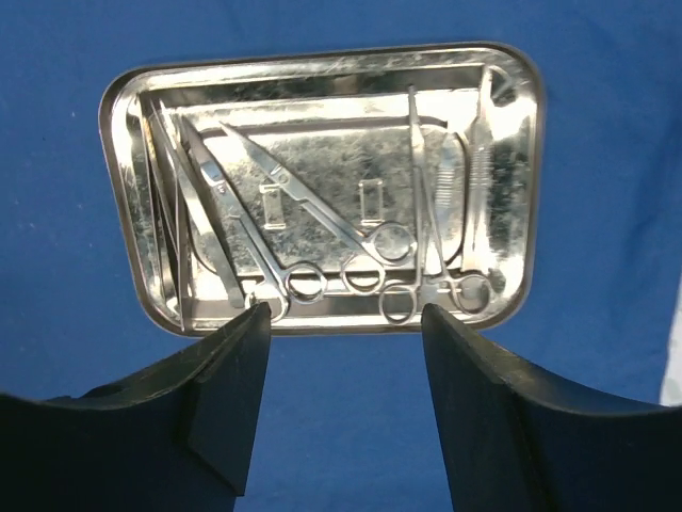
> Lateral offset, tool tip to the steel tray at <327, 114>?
left by 1.1 centimetres
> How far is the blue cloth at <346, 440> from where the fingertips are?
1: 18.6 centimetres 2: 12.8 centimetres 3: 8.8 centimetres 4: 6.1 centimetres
1
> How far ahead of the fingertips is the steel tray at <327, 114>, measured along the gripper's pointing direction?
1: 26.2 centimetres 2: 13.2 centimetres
2
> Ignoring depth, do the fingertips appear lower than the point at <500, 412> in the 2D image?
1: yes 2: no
2
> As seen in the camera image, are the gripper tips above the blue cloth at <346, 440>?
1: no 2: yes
2
